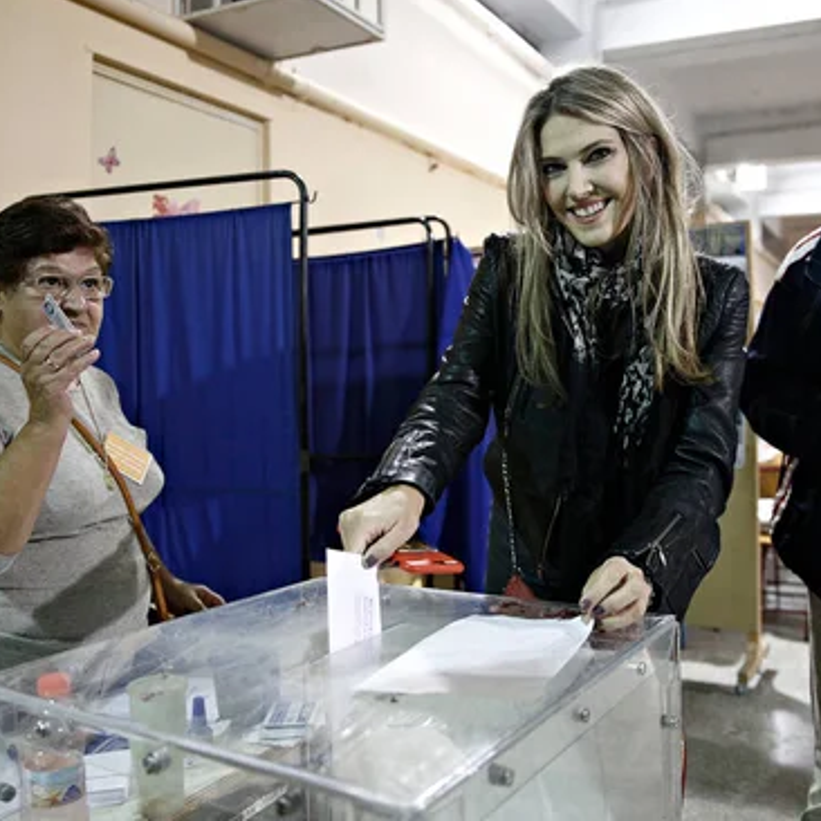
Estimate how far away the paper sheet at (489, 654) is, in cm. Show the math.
Endpoints: (375, 671), (585, 644)
True size ≈ 19.3 cm
Size in the image = √((585 - 375)² + (671 - 644)²) = 212 px
Focal length ≈ 850 px
Depth = focal length × true size / size in the image = 850 × 19.3 / 212 = 77.4 cm
